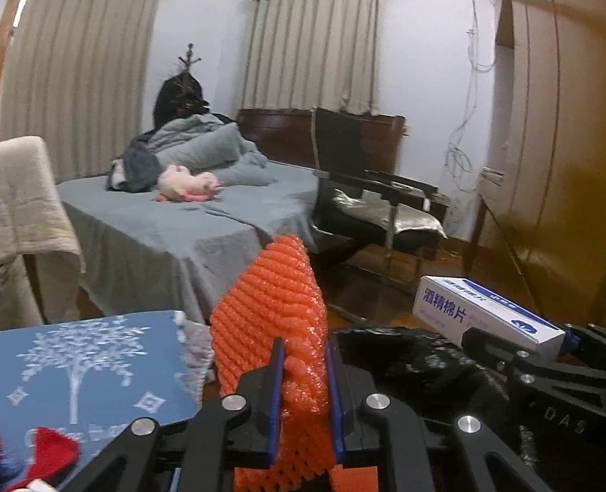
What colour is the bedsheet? The bedsheet is grey-blue.
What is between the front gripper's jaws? an orange-red bumpy, netted item
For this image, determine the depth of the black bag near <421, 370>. The black bag near <421, 370> sits 34.2 centimetres from the camera.
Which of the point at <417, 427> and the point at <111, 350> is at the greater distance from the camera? Of the two, the point at <417, 427> and the point at <111, 350>, the farther is the point at <111, 350>.
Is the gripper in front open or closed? It is partly open, with its jaws apart around something.
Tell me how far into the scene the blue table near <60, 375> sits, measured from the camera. From where the picture was taken, the blue table near <60, 375> is about 25.0 centimetres away.
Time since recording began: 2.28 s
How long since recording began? 2.28 s
